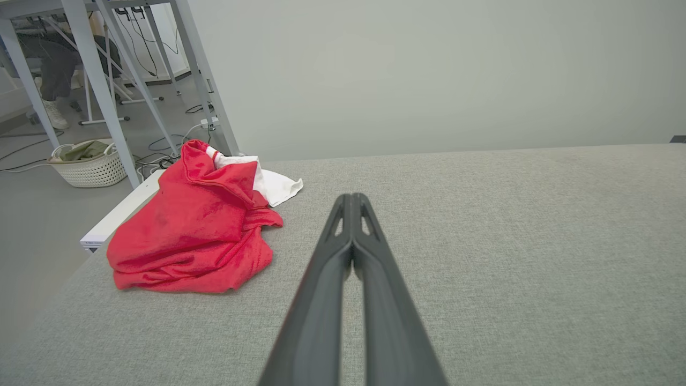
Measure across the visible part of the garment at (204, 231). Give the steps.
Physical span: about 16.7 cm
Edge pixels: (159, 290), (256, 166)
Span in the image = sqrt((256 - 159)^2 + (290 - 166)^2) = 157 px
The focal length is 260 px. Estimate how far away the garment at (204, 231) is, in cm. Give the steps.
Depth = focal length * physical span / span in the image = 260 * 16.7 / 157 = 27.7 cm
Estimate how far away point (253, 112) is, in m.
0.685
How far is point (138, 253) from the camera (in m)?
0.271
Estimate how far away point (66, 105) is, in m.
2.013
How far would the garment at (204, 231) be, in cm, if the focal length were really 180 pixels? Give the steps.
Depth = focal length * physical span / span in the image = 180 * 16.7 / 157 = 19.1 cm
